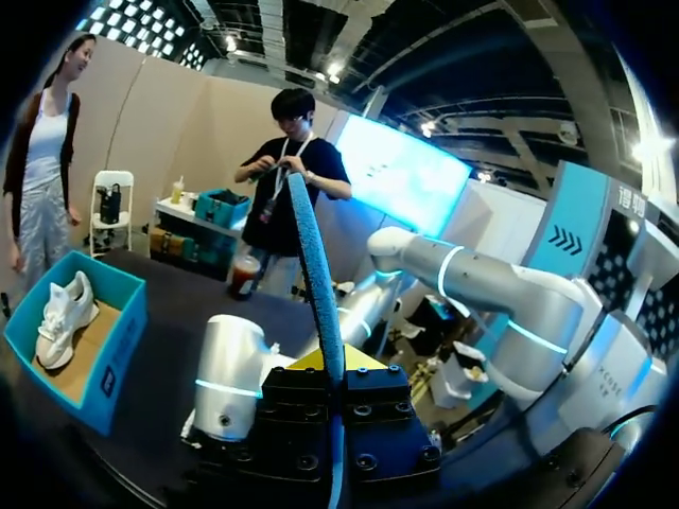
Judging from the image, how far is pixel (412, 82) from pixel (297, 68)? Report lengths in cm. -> roughly 302.8 cm
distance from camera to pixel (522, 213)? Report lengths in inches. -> roughly 82.4 in
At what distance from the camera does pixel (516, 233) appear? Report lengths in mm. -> roughly 2147 mm
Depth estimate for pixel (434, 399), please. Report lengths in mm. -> roughly 1673 mm
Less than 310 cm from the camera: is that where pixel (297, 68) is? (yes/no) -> no
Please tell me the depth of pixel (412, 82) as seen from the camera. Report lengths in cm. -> roughly 359.9 cm
